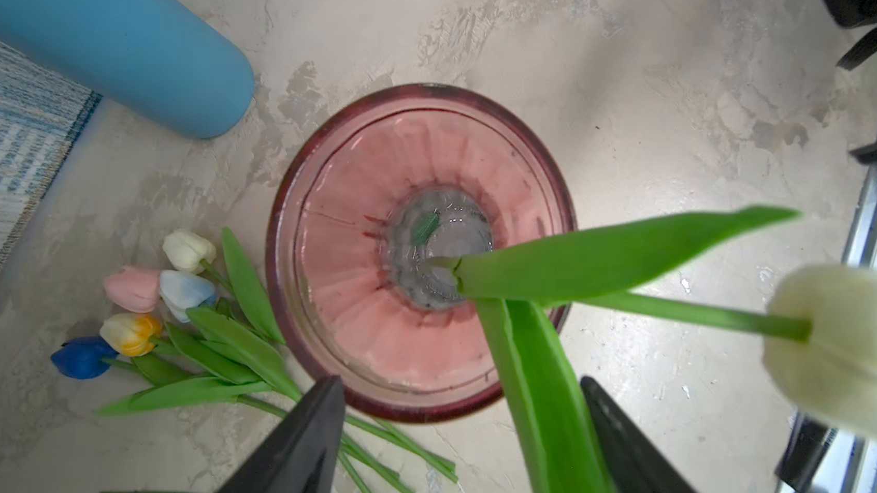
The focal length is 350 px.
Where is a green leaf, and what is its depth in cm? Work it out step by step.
Position in the image: (549, 435)
Edge pixels: (513, 420), (584, 399)
Apparent size = √((584 − 513)² + (420 − 399)²) = 74 px
Real size ≈ 1.7 cm
Distance from the camera = focal length × real size / apparent size = 350 × 1.7 / 74 = 8.0 cm
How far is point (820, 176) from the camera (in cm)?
30.7
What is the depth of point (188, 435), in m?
0.318
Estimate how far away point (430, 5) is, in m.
0.365
